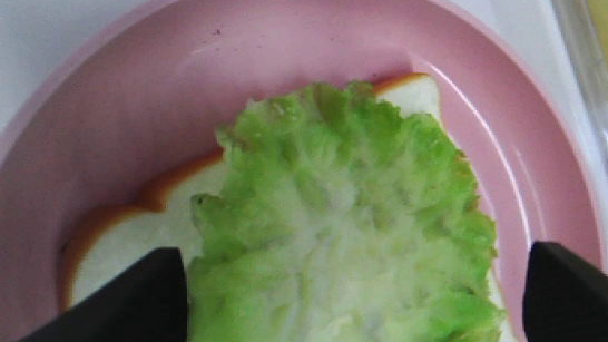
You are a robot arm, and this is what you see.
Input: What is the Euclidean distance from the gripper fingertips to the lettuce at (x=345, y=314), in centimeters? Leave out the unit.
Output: 5.0
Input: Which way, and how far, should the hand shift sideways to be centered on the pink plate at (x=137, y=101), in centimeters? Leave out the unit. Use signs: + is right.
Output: -6.1
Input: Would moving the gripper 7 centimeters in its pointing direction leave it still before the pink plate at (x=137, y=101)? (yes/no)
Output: No
